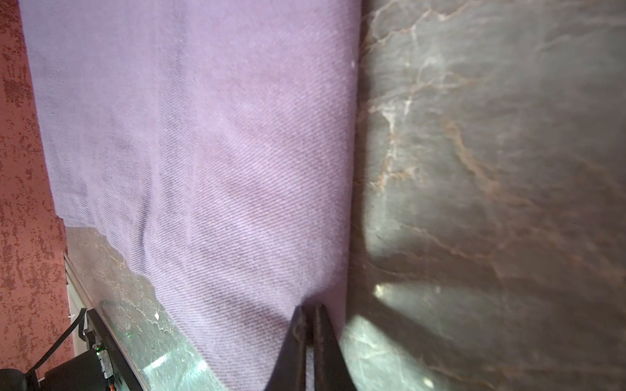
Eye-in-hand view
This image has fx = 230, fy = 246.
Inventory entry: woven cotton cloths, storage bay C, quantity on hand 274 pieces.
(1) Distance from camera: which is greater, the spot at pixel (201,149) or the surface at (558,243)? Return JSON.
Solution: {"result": "spot at pixel (201,149)"}
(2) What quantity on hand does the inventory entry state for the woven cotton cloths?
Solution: The entry states a quantity on hand of 274 pieces.
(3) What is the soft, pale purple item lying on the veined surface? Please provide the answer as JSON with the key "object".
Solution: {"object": "cloth"}
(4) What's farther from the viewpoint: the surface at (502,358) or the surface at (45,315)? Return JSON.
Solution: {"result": "surface at (45,315)"}
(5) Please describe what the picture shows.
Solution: The picture shows a close view of fabric draped on a grey-green, marble-patterned surface, with dark gripper tips at the bottom edge, a reddish patterned area at the left and a black object with a cable in the lower left corner.
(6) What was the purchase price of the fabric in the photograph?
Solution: The photograph cannot show that.
